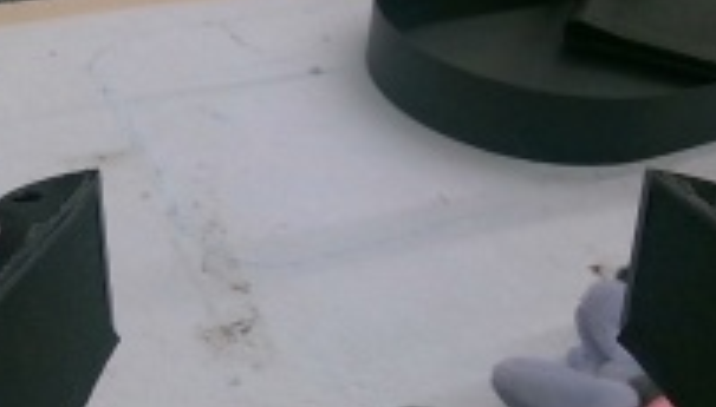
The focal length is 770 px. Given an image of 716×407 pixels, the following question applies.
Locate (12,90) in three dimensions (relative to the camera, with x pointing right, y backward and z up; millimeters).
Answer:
(-145, -313, 48)

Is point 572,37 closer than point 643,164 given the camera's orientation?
No

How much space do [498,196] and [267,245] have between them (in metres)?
0.088

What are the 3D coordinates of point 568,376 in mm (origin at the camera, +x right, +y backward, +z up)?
(43, -160, -36)

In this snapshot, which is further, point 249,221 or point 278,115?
point 278,115

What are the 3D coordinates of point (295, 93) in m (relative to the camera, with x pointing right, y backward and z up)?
(-0.027, -0.330, 0.047)

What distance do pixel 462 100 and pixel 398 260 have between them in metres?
0.080

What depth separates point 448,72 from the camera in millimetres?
296

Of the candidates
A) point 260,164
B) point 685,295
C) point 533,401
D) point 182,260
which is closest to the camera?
point 685,295

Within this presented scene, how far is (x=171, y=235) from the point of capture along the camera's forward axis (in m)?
0.249

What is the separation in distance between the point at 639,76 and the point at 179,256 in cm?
23.9

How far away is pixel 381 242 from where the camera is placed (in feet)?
0.842

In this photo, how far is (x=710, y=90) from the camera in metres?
0.303

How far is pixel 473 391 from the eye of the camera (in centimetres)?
21.0

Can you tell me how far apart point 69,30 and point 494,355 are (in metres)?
0.258

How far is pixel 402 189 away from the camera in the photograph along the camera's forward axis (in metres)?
0.280

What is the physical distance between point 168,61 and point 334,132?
9.1 cm

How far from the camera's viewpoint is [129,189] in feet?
0.874

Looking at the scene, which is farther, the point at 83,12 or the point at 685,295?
the point at 83,12

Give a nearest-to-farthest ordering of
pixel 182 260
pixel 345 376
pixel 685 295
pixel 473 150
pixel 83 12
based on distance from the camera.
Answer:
pixel 685 295
pixel 345 376
pixel 182 260
pixel 473 150
pixel 83 12

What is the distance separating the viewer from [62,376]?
0.085 metres

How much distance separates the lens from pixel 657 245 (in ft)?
0.351

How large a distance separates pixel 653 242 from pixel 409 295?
13.3 centimetres
